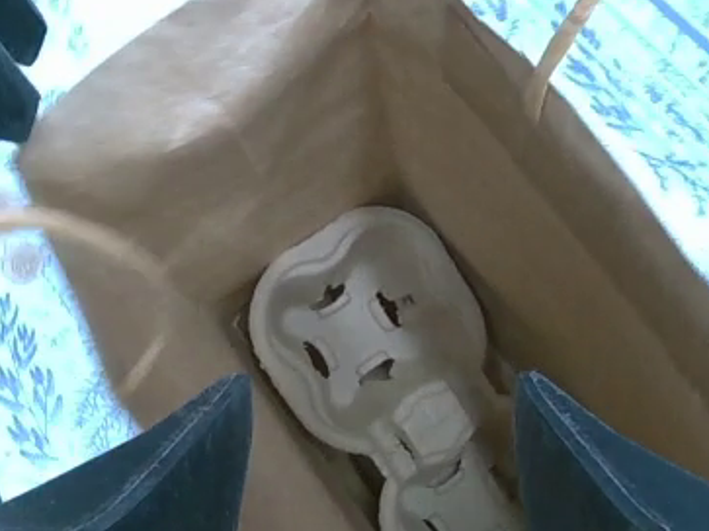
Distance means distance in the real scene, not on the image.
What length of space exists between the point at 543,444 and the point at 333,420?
25.4 centimetres

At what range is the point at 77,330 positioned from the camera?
1.510 feet

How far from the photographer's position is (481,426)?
1.242ft

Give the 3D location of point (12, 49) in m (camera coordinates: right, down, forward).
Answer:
(-0.086, -0.054, 0.198)

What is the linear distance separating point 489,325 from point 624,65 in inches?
8.75

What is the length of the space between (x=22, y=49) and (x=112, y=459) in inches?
5.41

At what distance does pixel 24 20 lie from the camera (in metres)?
0.195

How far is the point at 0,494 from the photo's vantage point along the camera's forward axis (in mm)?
430

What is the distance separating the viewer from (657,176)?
47.2cm

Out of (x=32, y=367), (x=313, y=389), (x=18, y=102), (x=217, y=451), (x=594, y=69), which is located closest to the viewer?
(x=217, y=451)

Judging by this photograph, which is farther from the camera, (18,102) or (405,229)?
(405,229)

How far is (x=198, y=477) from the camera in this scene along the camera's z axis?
0.362ft

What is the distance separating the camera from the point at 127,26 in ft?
1.735

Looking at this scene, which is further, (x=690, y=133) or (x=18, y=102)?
(x=690, y=133)

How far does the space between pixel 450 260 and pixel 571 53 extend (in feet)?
0.675

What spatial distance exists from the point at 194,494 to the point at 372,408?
0.872 feet

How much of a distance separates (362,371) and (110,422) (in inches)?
6.38

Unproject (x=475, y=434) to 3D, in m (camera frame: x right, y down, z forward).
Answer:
(0.060, 0.084, 0.377)

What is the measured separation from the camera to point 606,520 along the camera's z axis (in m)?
0.084

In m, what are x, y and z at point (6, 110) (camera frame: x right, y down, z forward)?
(-0.074, -0.033, 0.167)

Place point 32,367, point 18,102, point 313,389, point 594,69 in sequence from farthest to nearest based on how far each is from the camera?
point 594,69 → point 32,367 → point 313,389 → point 18,102

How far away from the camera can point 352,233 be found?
37.6 centimetres

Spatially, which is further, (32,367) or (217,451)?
(32,367)
